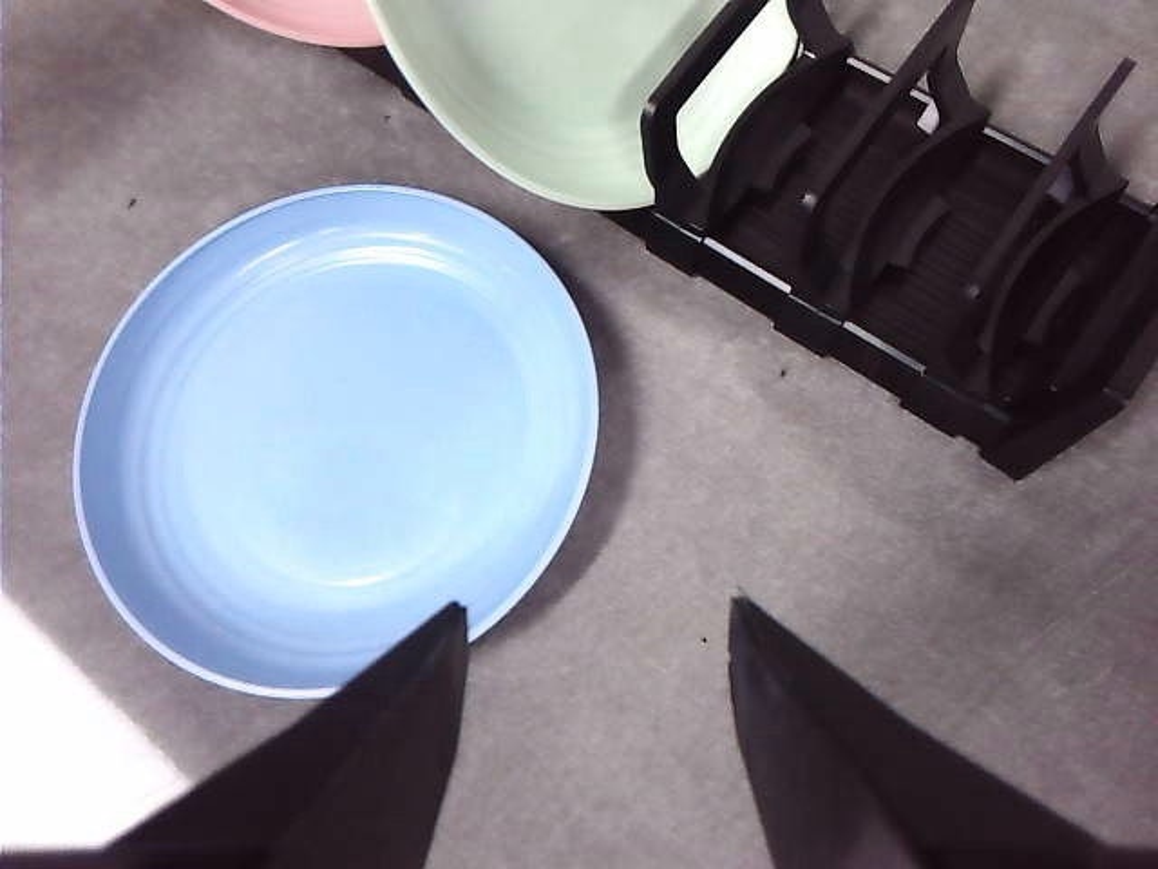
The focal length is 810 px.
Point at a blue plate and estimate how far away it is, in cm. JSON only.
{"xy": [335, 424], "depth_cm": 32.5}
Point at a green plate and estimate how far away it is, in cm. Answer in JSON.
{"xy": [560, 91], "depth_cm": 30.9}
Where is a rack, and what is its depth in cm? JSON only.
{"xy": [941, 272], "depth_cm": 31.7}
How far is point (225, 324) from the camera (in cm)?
33.9
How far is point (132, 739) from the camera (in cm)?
30.2
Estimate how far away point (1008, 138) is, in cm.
32.3
